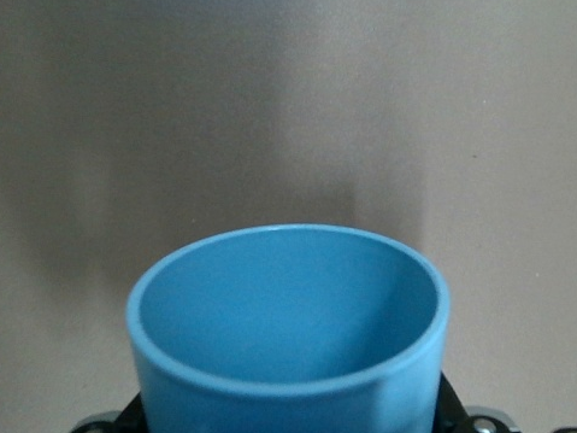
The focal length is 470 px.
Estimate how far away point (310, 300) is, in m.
0.153
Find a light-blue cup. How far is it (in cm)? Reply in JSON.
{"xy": [288, 341], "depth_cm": 15.5}
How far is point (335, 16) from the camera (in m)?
0.173
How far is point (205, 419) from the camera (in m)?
0.090
